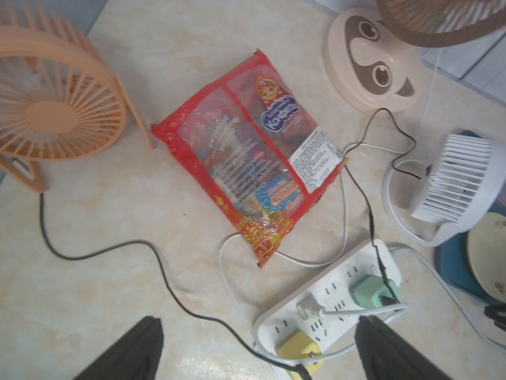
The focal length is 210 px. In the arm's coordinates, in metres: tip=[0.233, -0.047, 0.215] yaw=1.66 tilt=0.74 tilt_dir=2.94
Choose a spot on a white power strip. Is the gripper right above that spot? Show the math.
White power strip: pixel (337, 289)
Spot straight below the gripper: (213, 271)
Error right in the picture ≈ 0.169 m
Error up in the picture ≈ -0.024 m
Picture right, in the arm's axes = (cos(yaw), sin(yaw)) = (cos(1.66), sin(1.66)) = (-0.089, 0.996)
Picture up, in the arm's axes = (-sin(yaw), cos(yaw)) = (-0.996, -0.089)
Move = error right × picture right + error up × picture up = 0.169 × (-0.089, 0.996) + (-0.024) × (-0.996, -0.089) = (0.009, 0.170) m
New position = tip + move = (0.233, -0.047) + (0.009, 0.170) = (0.242, 0.123) m
Length of the move = √(0.009² + 0.170²) = 0.170 m
Lined up (within 0.02 m)? 0.170 ≥ 0.02, so no
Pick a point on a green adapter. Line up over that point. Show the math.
Green adapter: pixel (370, 291)
Spot straight below the gripper: (213, 271)
Error right in the picture ≈ 0.190 m
Error up in the picture ≈ -0.021 m
Picture right, in the arm's axes = (cos(yaw), sin(yaw)) = (cos(1.66), sin(1.66)) = (-0.089, 0.996)
Picture up, in the arm's axes = (-sin(yaw), cos(yaw)) = (-0.996, -0.089)
Move = error right × picture right + error up × picture up = 0.190 × (-0.089, 0.996) + (-0.021) × (-0.996, -0.089) = (0.004, 0.191) m
New position = tip + move = (0.233, -0.047) + (0.004, 0.191) = (0.237, 0.144) m
Length of the move = √(0.004² + 0.191²) = 0.191 m
Already lined up (within 0.02 m)? 0.191 ≥ 0.02, so no
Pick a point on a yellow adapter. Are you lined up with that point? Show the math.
Yellow adapter: pixel (297, 350)
Spot straight below the gripper: (213, 271)
Error right in the picture ≈ 0.090 m
Error up in the picture ≈ -0.074 m
Picture right, in the arm's axes = (cos(yaw), sin(yaw)) = (cos(1.66), sin(1.66)) = (-0.089, 0.996)
Picture up, in the arm's axes = (-sin(yaw), cos(yaw)) = (-0.996, -0.089)
Move = error right × picture right + error up × picture up = 0.090 × (-0.089, 0.996) + (-0.074) × (-0.996, -0.089) = (0.066, 0.096) m
New position = tip + move = (0.233, -0.047) + (0.066, 0.096) = (0.299, 0.049) m
Length of the move = √(0.066² + 0.096²) = 0.116 m
Lined up (within 0.02 m)? 0.116 ≥ 0.02, so no
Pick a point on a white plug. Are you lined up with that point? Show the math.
White plug: pixel (307, 304)
Spot straight below the gripper: (213, 271)
Error right in the picture ≈ 0.116 m
Error up in the picture ≈ -0.037 m
Picture right, in the arm's axes = (cos(yaw), sin(yaw)) = (cos(1.66), sin(1.66)) = (-0.089, 0.996)
Picture up, in the arm's axes = (-sin(yaw), cos(yaw)) = (-0.996, -0.089)
Move = error right × picture right + error up × picture up = 0.116 × (-0.089, 0.996) + (-0.037) × (-0.996, -0.089) = (0.027, 0.119) m
New position = tip + move = (0.233, -0.047) + (0.027, 0.119) = (0.260, 0.072) m
Length of the move = √(0.027² + 0.119²) = 0.122 m
Lined up (within 0.02 m)? 0.122 ≥ 0.02, so no
